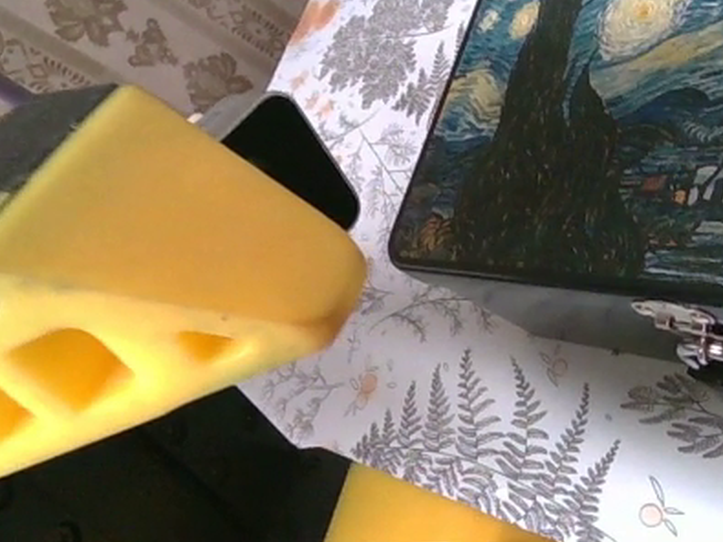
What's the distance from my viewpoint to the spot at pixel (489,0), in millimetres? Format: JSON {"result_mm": 285}
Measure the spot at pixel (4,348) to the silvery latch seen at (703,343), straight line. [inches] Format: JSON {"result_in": 6.8}
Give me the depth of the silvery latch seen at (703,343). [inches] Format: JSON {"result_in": 7.4}
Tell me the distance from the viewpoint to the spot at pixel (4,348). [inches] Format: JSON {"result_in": 2.9}
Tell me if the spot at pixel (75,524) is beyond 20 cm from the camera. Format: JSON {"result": false}
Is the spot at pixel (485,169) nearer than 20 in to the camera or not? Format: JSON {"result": true}
